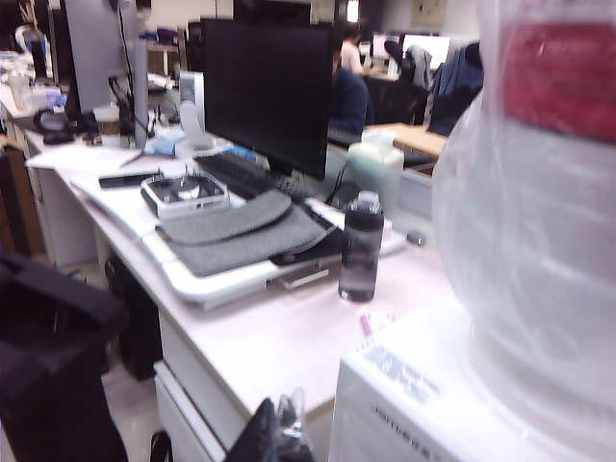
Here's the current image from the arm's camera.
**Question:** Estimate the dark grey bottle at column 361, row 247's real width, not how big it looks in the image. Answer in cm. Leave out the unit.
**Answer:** 6.7

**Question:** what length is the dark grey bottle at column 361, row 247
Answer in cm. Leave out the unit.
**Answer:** 20.7

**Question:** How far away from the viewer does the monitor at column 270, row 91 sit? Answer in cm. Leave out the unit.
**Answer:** 106.2

